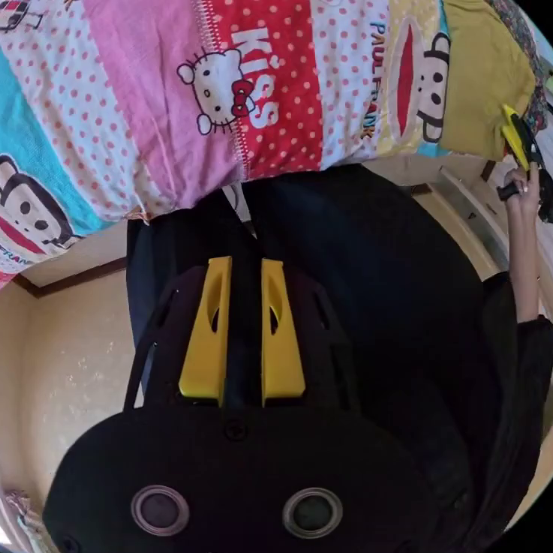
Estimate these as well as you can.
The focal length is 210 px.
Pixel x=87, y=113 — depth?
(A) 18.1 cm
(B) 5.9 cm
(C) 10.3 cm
(C)

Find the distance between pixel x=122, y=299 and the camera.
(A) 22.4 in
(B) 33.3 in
(B)

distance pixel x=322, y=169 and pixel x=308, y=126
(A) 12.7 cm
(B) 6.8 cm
(B)

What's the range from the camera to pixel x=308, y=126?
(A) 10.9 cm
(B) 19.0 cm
(B)

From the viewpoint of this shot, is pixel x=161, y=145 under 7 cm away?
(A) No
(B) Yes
(A)

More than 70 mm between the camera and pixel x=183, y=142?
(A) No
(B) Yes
(B)

